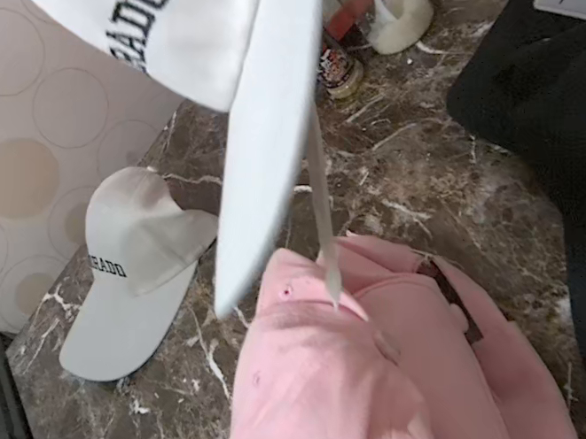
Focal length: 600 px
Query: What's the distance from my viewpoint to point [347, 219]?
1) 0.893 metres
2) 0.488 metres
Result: 2) 0.488 metres
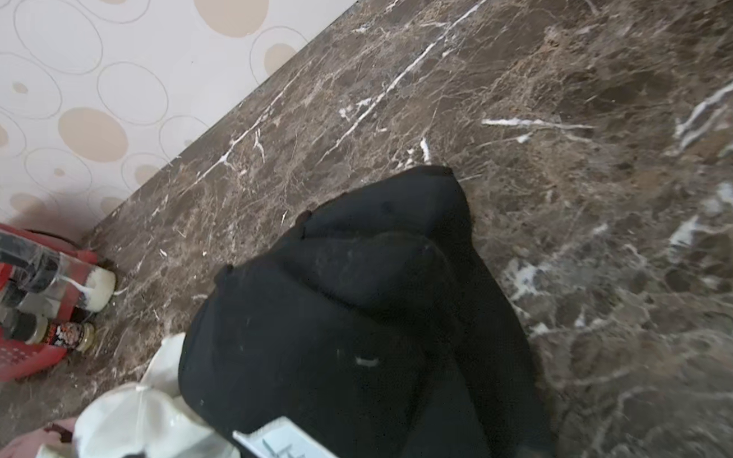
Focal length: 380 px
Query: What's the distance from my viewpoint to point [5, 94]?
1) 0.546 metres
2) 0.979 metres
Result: 1) 0.546 metres
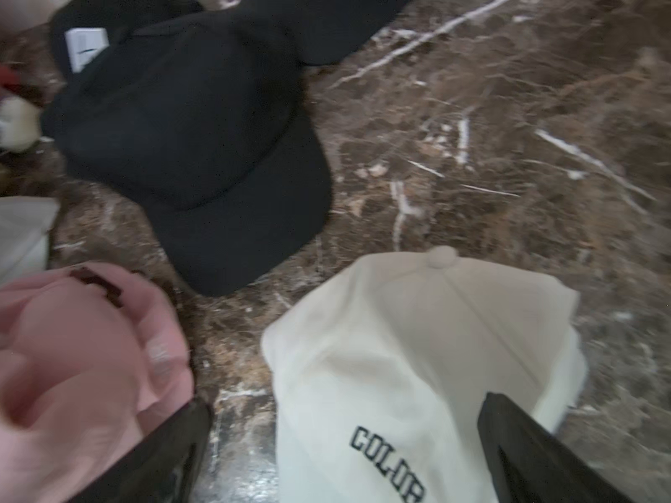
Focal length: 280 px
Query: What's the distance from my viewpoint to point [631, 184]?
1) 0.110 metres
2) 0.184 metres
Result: 2) 0.184 metres
